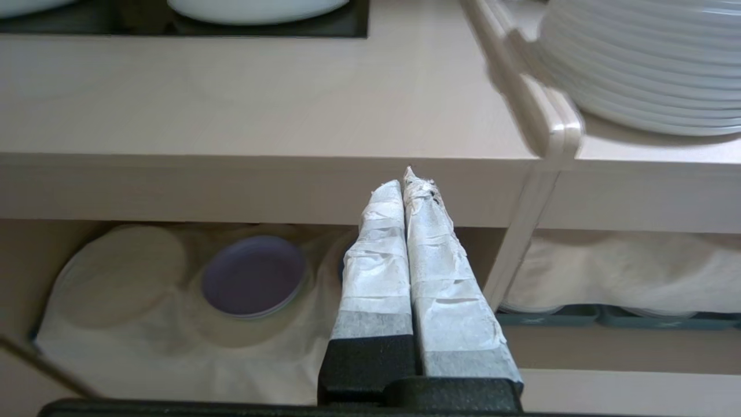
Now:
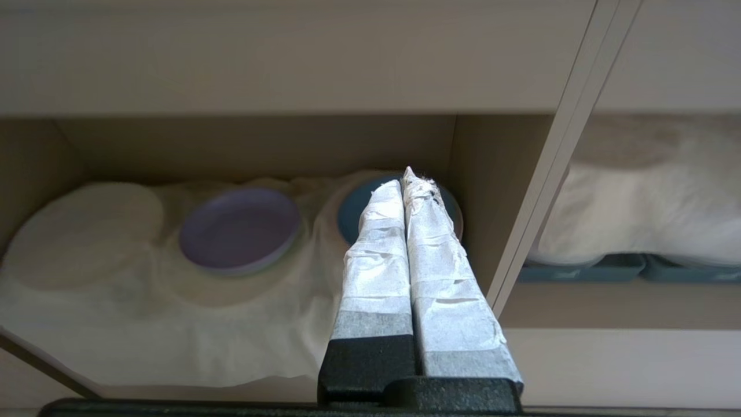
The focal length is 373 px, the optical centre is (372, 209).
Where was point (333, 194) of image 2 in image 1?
[334, 243]
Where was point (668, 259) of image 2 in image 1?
[619, 308]
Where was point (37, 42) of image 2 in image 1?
[126, 182]
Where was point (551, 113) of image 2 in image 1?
[505, 227]
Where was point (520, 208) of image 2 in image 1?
[485, 284]
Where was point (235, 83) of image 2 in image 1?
[268, 207]
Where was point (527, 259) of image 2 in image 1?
[499, 309]
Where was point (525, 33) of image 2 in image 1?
[481, 185]
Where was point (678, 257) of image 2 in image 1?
[627, 308]
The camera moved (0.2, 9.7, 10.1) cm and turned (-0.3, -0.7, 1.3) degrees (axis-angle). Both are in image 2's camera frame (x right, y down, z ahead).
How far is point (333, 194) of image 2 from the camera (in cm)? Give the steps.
Same point in image 1: (334, 243)
Lens distortion: small
Without the rotation = (334, 243) rotated by (0.3, 0.7, -1.3) degrees = (339, 242)
Disparity in y = 242 - 194 = 48 px
Pixels from centre = 242 - 209 = 33 px
Depth = (focal length × move down - pixels from centre × move ahead) / disparity = (373 × 9.7 - 33 × 10.1) / 48 = (3618.1 - 333.3) / 48 = 3284.8 / 48 = 68.4 cm
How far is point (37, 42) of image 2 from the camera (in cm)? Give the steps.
Same point in image 1: (126, 182)
Lens distortion: small
Without the rotation = (126, 182) rotated by (0.3, 0.7, -1.3) degrees = (132, 186)
Disparity in y = 186 - 42 = 144 px
Pixels from centre = 186 - 209 = -23 px
Depth = (focal length × move down - pixels from centre × move ahead) / disparity = (373 × 9.7 - (-23) × 10.1) / 144 = (3618.1 - (-232.3)) / 144 = 3850.4 / 144 = 26.7 cm
